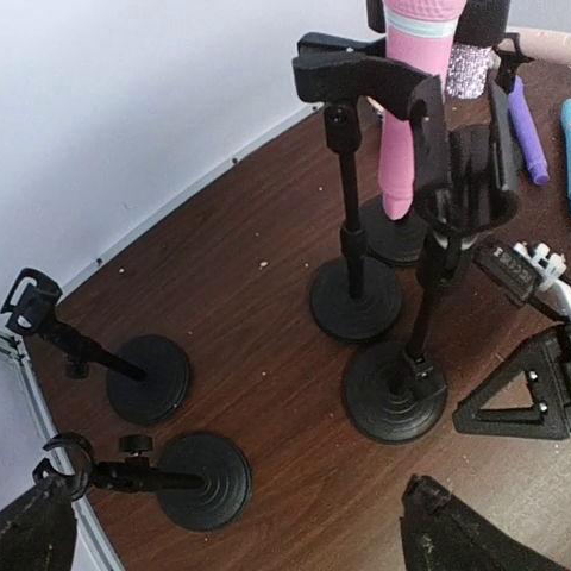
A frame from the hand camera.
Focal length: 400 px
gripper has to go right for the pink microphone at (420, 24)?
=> Yes.
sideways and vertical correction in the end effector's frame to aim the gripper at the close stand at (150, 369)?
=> Left by 106 mm, then down by 186 mm.
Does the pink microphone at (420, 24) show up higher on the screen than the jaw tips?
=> Yes.
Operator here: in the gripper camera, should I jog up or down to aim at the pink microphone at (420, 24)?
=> Up.
